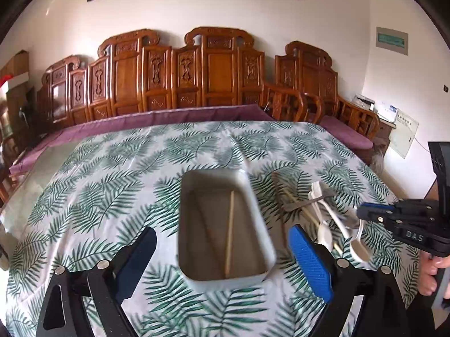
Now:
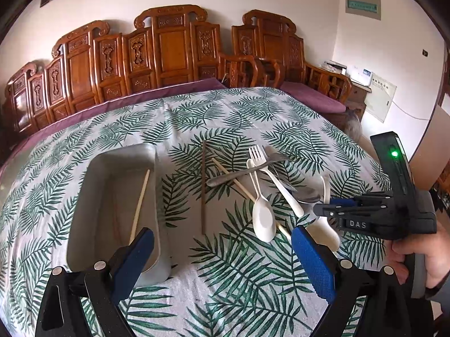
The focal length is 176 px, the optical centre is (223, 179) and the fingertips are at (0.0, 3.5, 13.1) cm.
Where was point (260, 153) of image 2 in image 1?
[318, 188]
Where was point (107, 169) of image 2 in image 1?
[192, 185]
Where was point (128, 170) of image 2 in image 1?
[214, 189]
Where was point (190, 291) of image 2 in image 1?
[279, 289]
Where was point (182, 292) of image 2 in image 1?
[273, 290]
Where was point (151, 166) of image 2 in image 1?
[238, 189]
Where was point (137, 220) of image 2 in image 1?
[231, 234]
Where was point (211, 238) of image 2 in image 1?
[290, 250]
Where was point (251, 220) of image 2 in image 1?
[316, 238]
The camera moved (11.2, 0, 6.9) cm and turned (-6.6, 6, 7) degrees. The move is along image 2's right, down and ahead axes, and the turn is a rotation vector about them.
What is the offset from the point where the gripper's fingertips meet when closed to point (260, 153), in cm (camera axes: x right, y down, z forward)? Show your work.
Same point in image 1: (318, 188)
Lens distortion: too large to triangulate
Estimated depth ~ 32.0 cm
Right of the camera ~ 7.0 cm
Down from the camera ~ -5.0 cm
Offset = (right, down, depth) - fingertips = (7.0, -5.0, 32.0) - (0.0, 3.5, 13.1) = (7.0, -8.5, 18.9) cm
Would closing now pinch that exact spot? no
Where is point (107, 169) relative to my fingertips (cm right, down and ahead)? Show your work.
Same point in image 1: (192, 185)
Lens distortion: too large to triangulate
Estimated depth ~ 25.9 cm
Right of the camera ~ -20.3 cm
Down from the camera ~ -1.8 cm
Offset = (right, down, depth) - fingertips = (-20.3, -1.8, 25.9) - (0.0, 3.5, 13.1) = (-20.3, -5.3, 12.8) cm
Would closing now pinch that exact spot? no
